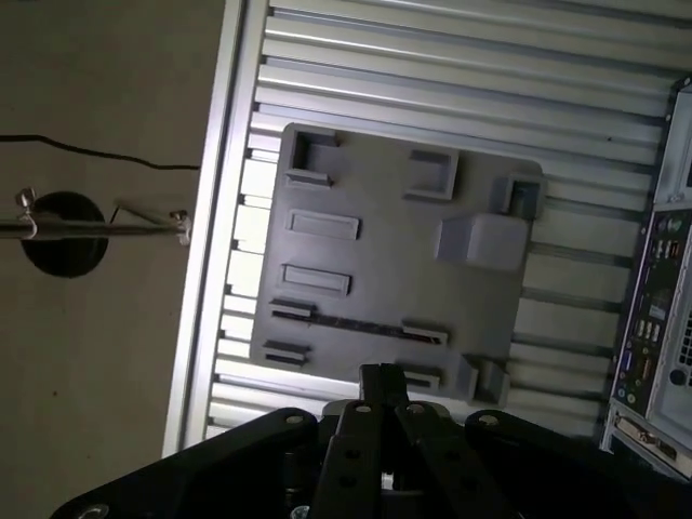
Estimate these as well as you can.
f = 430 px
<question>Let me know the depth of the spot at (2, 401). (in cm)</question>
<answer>120.5cm</answer>
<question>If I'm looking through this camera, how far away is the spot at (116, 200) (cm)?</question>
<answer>114.6cm</answer>
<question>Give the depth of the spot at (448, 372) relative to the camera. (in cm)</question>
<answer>36.0cm</answer>
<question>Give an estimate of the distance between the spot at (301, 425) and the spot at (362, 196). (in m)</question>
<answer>0.262m</answer>
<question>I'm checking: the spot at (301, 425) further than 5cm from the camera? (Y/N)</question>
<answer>Y</answer>
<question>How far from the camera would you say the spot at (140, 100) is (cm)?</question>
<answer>112.0cm</answer>
